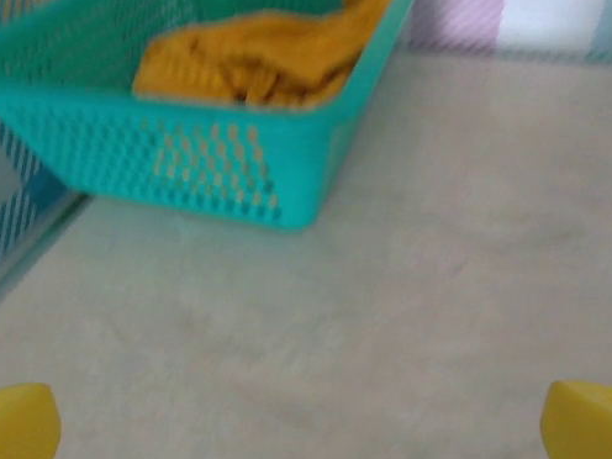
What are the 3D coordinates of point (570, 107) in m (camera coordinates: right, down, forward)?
(0.214, -0.098, 0.392)

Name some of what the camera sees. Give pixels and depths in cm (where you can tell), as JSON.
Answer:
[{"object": "mustard-yellow t-shirt", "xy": [278, 40], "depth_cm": 35.0}, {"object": "teal mesh basket", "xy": [56, 115]}]

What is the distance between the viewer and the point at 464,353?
0.24 m

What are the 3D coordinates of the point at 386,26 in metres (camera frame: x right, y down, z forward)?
(0.046, -0.115, 0.273)

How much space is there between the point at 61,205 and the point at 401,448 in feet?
1.01

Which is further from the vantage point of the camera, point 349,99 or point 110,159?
point 110,159

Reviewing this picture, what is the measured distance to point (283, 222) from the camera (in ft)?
0.98

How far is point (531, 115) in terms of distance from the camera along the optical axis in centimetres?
38.9

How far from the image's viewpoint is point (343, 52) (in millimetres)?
335

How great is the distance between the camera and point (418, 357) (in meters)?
0.24

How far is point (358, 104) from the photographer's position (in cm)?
21.8

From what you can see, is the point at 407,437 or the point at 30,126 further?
the point at 30,126

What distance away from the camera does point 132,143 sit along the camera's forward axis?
266 mm

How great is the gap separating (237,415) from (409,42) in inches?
17.12

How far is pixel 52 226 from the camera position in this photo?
13.93 inches

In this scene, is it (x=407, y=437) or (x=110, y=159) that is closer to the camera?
(x=407, y=437)

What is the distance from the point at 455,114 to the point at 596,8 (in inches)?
7.61

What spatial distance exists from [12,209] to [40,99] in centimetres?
16.6
